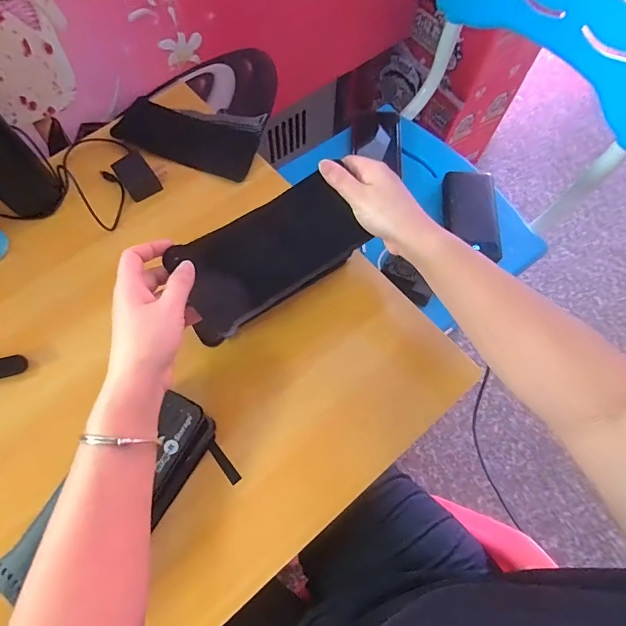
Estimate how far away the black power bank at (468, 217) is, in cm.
58.5
